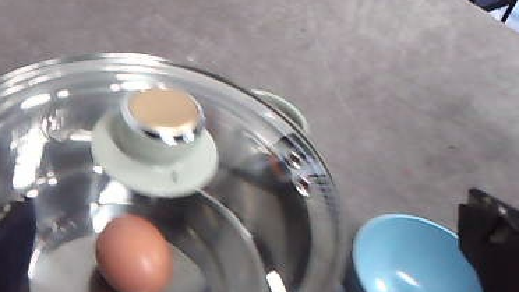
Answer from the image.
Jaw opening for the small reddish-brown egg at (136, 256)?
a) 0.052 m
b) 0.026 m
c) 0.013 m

a

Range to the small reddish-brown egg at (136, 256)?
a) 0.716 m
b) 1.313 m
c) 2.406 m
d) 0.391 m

d

